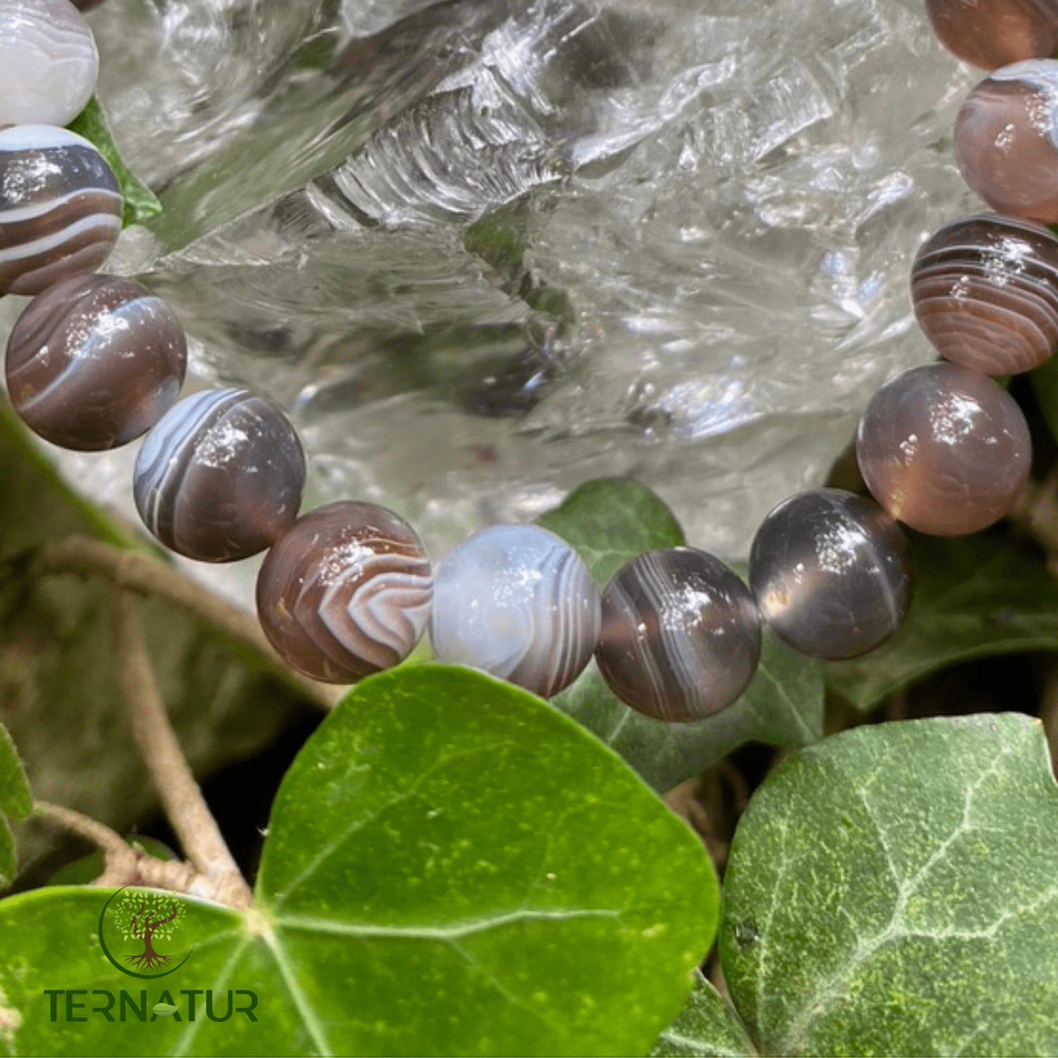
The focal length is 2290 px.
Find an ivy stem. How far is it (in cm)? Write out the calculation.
Position in the image: (171, 759)
Edges: (114, 594), (235, 905)
Span in the image = sqrt((235 - 114)**2 + (905 - 594)**2) = 334 px
Real span ~ 1.6 cm
Distance = focal length * real span / span in the image = 2290 * 1.6 / 334 = 11.0 cm
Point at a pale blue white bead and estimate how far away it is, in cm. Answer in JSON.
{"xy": [516, 609], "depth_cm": 10.1}
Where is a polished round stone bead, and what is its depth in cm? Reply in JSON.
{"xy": [94, 363], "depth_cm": 10.0}
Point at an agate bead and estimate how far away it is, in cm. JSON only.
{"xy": [346, 592], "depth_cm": 10.0}
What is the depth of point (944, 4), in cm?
10.6
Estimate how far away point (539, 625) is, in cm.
10.1
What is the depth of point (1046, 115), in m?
0.103
